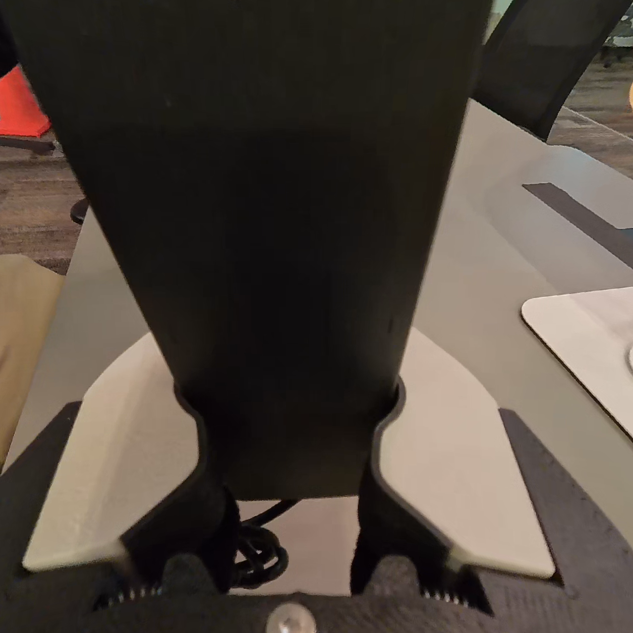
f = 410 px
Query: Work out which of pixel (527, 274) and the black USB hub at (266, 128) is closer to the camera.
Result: the black USB hub at (266, 128)
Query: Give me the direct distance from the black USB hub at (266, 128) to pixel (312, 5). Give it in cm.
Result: approx. 1.2 cm
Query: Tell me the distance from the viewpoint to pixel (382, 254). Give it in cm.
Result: approx. 6.4 cm
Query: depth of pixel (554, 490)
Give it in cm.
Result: approx. 7.2 cm
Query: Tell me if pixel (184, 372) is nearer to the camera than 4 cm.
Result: nope
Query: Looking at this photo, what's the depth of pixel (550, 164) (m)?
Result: approx. 0.684 m
